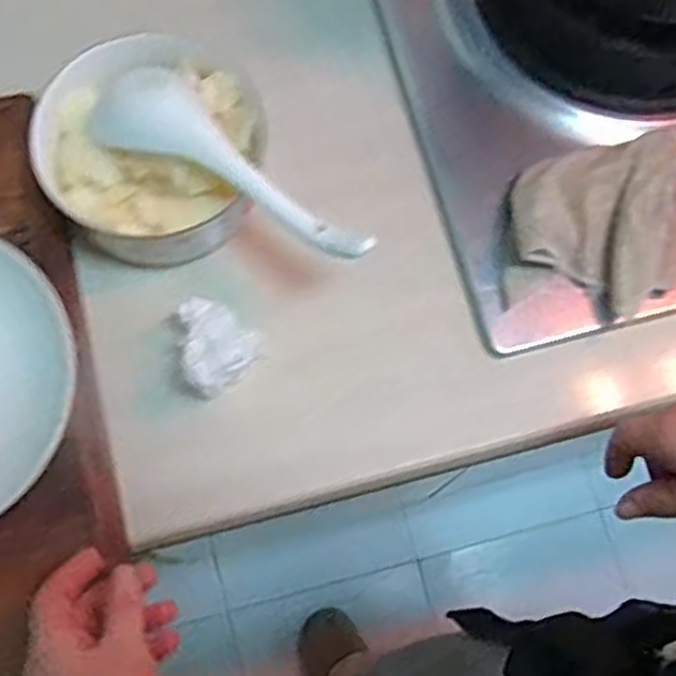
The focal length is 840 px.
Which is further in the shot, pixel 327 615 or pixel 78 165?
pixel 327 615

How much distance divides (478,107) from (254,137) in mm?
174

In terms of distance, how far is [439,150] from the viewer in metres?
0.64

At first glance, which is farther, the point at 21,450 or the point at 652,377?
the point at 652,377

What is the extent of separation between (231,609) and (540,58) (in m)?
0.91

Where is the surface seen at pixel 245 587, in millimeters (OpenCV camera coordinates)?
(-139, 377, 1246)

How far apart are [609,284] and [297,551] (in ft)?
2.70

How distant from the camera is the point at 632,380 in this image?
1.28 metres

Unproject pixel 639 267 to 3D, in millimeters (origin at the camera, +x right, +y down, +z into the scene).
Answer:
(202, -47, 568)

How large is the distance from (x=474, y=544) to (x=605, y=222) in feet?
2.57

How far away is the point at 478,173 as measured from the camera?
628 millimetres

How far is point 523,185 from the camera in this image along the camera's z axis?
58.4cm

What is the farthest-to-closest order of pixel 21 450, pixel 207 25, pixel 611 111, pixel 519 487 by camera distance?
pixel 519 487 > pixel 207 25 > pixel 611 111 > pixel 21 450

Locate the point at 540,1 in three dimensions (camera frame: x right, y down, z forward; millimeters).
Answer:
(138, -229, 586)

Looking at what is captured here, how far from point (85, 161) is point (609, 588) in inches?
38.93

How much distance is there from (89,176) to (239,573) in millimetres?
831

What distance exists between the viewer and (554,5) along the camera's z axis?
0.58 m

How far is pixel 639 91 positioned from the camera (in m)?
0.60

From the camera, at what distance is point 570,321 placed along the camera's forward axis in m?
0.58

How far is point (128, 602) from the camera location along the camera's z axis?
419 millimetres

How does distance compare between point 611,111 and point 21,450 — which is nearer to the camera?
point 21,450

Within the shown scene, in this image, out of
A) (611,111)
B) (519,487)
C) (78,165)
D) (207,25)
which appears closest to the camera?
(78,165)

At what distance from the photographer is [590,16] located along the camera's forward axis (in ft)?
1.83
